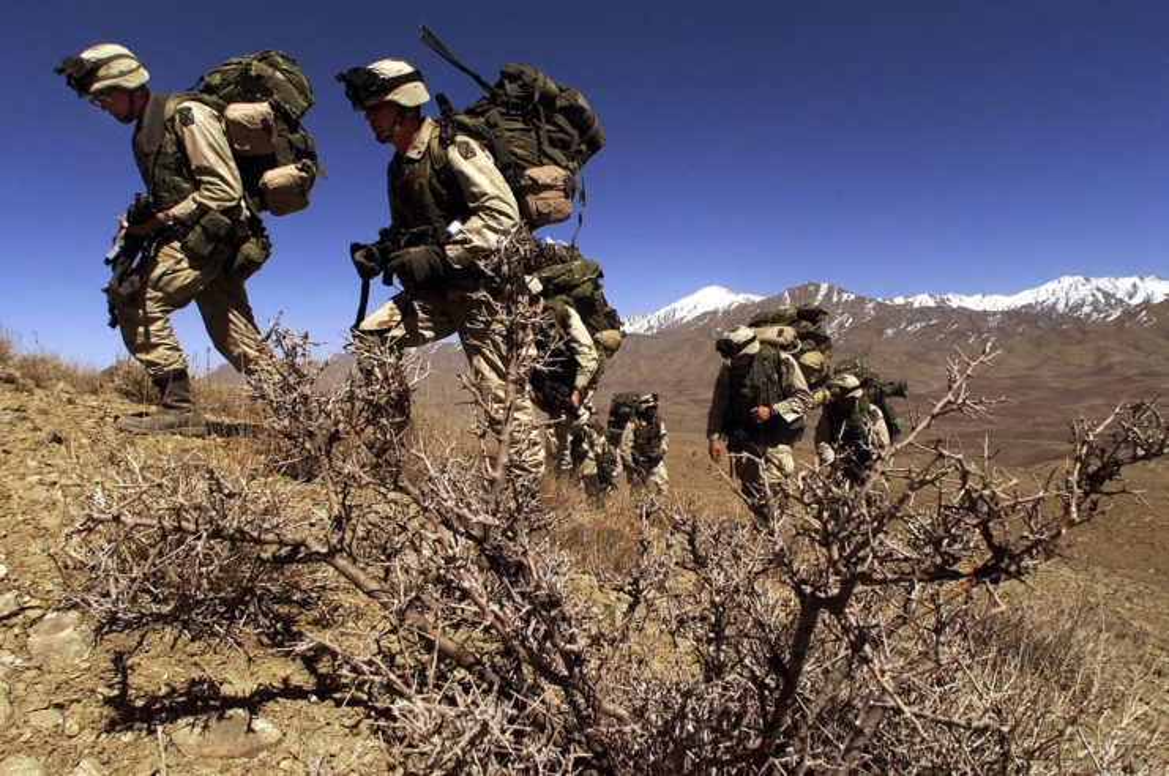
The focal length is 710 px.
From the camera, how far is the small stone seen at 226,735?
Approximately 140.0 cm
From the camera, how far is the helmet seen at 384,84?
Approximately 233.4 cm
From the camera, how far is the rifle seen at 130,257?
Approximately 273.5 cm
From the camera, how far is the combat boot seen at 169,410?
Approximately 289.8 cm
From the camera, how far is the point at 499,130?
Approximately 263.4 cm
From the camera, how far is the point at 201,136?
Approximately 266.9 cm
